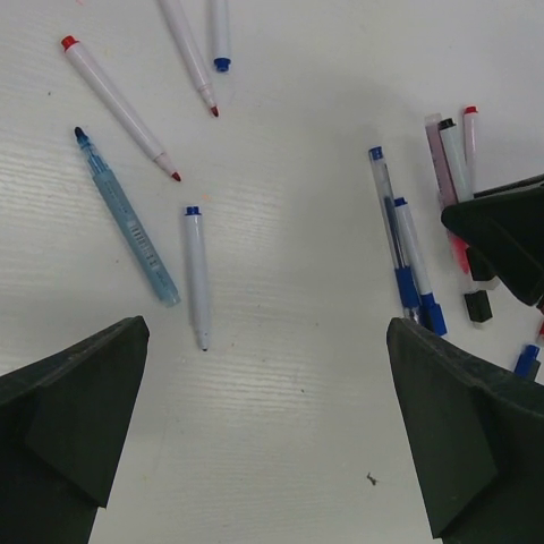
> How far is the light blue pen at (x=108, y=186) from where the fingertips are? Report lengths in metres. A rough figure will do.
My estimate: 0.14m.
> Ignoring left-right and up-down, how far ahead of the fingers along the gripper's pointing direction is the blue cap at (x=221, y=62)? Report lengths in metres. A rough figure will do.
Estimated 0.17m.
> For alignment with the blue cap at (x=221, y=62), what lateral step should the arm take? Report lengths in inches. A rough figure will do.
Approximately 1in to the left.
